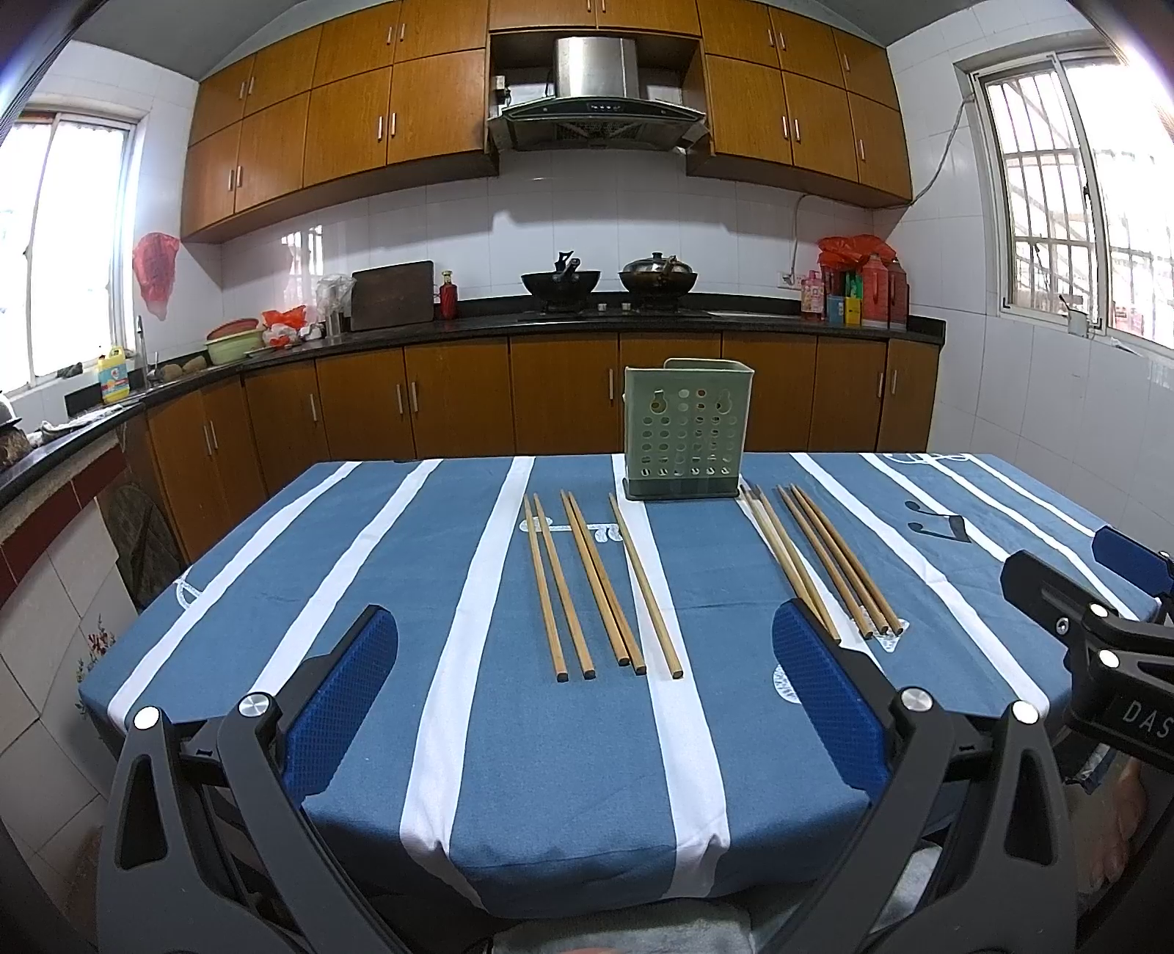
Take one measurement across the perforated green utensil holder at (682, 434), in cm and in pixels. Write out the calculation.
True span ≈ 13.4 cm
Edge pixels: (624, 429), (746, 430)
Apparent span = √((746 − 624)² + (430 − 429)²) = 122 px
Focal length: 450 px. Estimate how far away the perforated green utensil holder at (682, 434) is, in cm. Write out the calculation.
Distance = focal length × true span ÷ apparent span = 450 × 13.4 ÷ 122 = 49.4 cm
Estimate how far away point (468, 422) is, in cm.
161.1
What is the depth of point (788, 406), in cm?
167.3
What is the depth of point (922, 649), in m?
0.246
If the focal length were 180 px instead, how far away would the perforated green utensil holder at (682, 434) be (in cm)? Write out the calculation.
Distance = focal length × true span ÷ apparent span = 180 × 13.4 ÷ 122 = 19.8 cm
